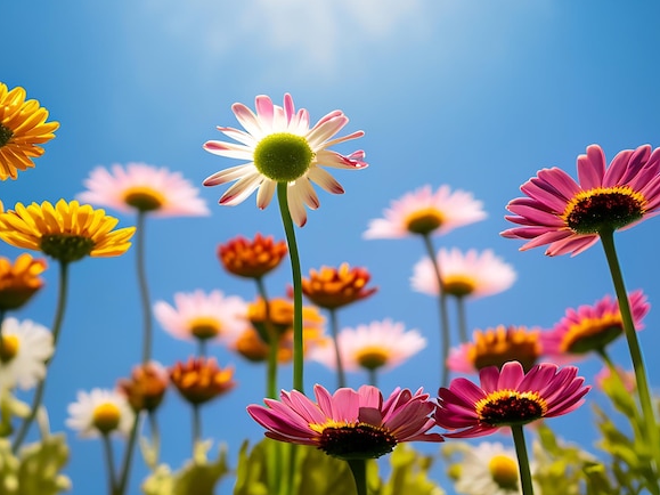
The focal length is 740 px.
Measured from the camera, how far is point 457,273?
32.1 inches

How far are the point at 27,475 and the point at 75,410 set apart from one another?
0.32 meters

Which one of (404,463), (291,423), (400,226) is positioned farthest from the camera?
(400,226)

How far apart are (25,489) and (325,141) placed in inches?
11.9

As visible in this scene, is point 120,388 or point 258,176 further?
point 120,388

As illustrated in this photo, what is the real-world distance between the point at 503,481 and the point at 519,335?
0.38 feet

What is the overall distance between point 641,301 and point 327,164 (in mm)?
186

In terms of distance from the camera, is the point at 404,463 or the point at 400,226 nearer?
the point at 404,463

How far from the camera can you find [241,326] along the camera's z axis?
0.68 m

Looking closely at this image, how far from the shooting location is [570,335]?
0.53 metres

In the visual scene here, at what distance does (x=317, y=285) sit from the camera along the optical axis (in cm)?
48

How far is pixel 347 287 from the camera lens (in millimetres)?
475

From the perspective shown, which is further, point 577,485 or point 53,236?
point 577,485

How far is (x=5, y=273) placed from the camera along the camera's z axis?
51 cm

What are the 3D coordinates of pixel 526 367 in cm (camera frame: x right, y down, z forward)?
(15, 9, 57)

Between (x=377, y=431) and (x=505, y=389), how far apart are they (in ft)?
0.15

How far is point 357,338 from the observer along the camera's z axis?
76 centimetres

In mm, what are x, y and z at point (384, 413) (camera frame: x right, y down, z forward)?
(16, 49, 220)

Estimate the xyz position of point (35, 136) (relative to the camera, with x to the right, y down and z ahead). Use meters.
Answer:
(-0.11, -0.04, 0.27)

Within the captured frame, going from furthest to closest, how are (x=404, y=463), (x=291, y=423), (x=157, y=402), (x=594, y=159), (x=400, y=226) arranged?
1. (x=400, y=226)
2. (x=157, y=402)
3. (x=404, y=463)
4. (x=594, y=159)
5. (x=291, y=423)

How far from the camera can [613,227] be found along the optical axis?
27cm

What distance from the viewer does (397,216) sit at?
0.79 metres

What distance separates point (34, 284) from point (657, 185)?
42 centimetres
